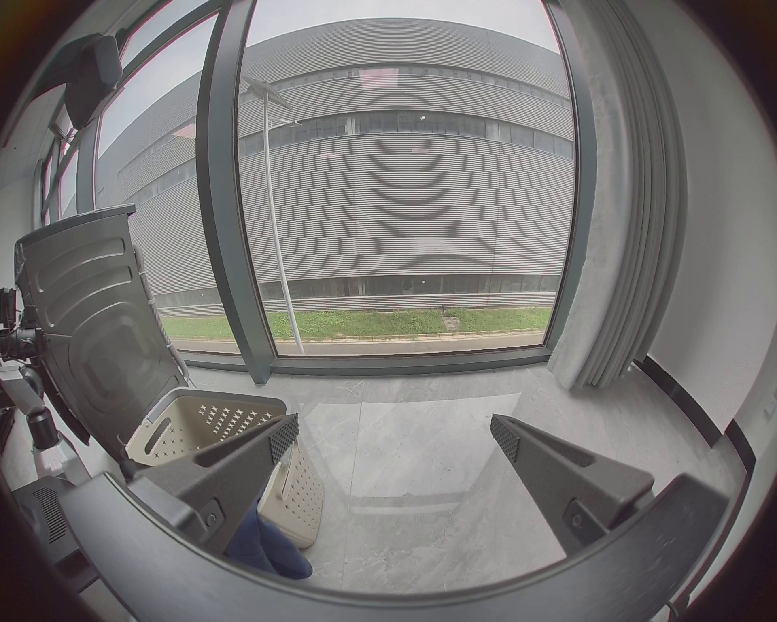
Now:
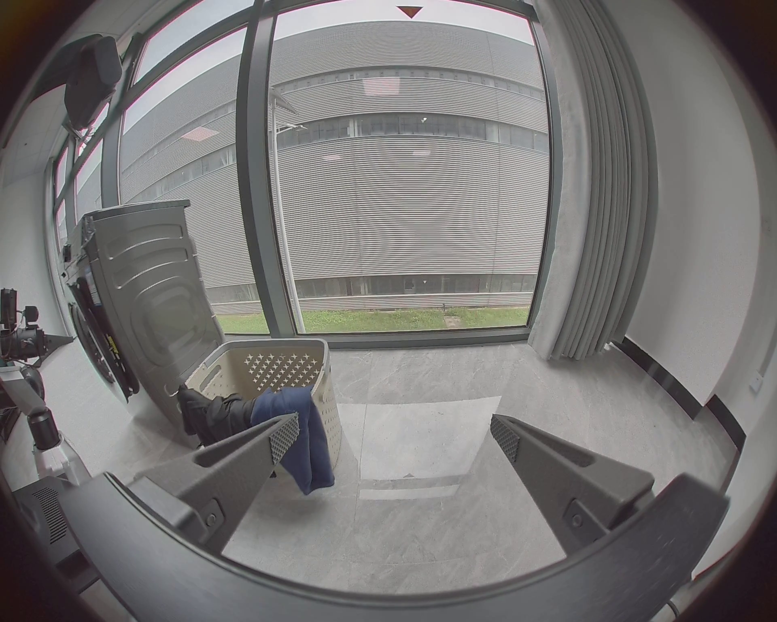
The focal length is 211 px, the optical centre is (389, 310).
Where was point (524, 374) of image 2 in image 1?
[544, 409]
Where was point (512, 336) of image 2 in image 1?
[528, 358]
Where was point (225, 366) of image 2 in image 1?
[176, 418]
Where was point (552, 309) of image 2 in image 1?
[580, 332]
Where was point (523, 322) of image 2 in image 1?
[539, 339]
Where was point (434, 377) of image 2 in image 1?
[439, 417]
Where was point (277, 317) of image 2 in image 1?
[250, 340]
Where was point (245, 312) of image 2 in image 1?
[218, 329]
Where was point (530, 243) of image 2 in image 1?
[553, 249]
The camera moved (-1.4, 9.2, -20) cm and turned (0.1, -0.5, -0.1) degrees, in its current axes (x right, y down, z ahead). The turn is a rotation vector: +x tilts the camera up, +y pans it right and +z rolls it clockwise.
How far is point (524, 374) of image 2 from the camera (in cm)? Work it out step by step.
Match in image 1: (544, 409)
Lens distortion: too large to triangulate
Depth by eye ≈ 87.4 cm
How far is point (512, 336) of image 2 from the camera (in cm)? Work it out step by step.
Match in image 1: (528, 358)
Lens distortion: too large to triangulate
Depth by eye ≈ 112.1 cm
